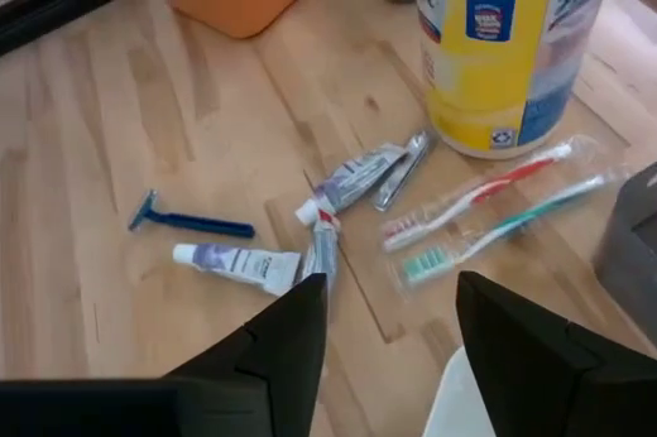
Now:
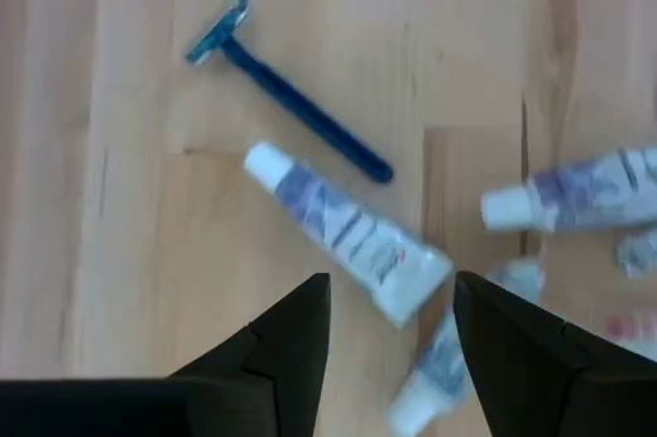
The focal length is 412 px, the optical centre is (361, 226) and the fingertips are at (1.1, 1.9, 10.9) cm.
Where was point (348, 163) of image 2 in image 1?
[231, 237]
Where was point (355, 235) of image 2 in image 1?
[241, 260]
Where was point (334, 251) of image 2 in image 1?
[233, 272]
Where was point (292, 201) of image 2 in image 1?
[202, 259]
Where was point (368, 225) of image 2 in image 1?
[246, 253]
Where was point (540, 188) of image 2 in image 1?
[315, 194]
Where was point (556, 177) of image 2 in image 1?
[320, 186]
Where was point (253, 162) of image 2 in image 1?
[176, 254]
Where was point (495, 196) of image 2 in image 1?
[300, 209]
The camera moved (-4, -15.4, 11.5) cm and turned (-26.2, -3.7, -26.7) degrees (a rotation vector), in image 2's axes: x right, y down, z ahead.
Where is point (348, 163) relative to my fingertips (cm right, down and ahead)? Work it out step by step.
Match in image 1: (231, 237)
Lens distortion: small
With the camera's turn undone = (231, 237) rotated by (26.2, 3.7, 26.7) degrees = (301, -18)
Parallax in y = -18 - 163 = -181 px
Pixels from centre = -18 - 226 = -244 px
Depth = (focal length · move down - pixels from centre · move ahead) / parallax = (412 · (-15.4) - (-244) · 11.5) / (-181) = (-6344.8 - (-2806)) / (-181) = -3538.8 / (-181) = 19.6 cm
Right of the camera = (x - centre x) · depth / focal length = (348 - 361) · 19.6 / 412 = -0.6 cm
Down from the camera = (y - centre y) · depth / focal length = (163 - 226) · 19.6 / 412 = -3.0 cm
Offset = (right, down, depth) - fingertips = (-0.6, -3.0, 19.6) - (1.1, 1.9, 10.9) = (-1.7, -4.9, 8.7) cm
Is that point where the fingertips would close? no
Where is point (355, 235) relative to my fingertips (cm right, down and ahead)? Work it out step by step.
Match in image 1: (241, 260)
Lens distortion: small
With the camera's turn undone = (241, 260) rotated by (26.2, 3.7, 26.7) degrees = (302, 13)
Parallax in y = 13 - 235 = -222 px
Pixels from centre = 13 - 226 = -213 px
Depth = (focal length · move down - pixels from centre · move ahead) / parallax = (412 · (-15.4) - (-213) · 11.5) / (-222) = (-6344.8 - (-2449.5)) / (-222) = -3895.3 / (-222) = 17.5 cm
Right of the camera = (x - centre x) · depth / focal length = (355 - 361) · 17.5 / 412 = -0.3 cm
Down from the camera = (y - centre y) · depth / focal length = (235 - 226) · 17.5 / 412 = 0.4 cm
Offset = (right, down, depth) - fingertips = (-0.3, 0.4, 17.5) - (1.1, 1.9, 10.9) = (-1.4, -1.5, 6.6) cm
Is that point where the fingertips would close? no
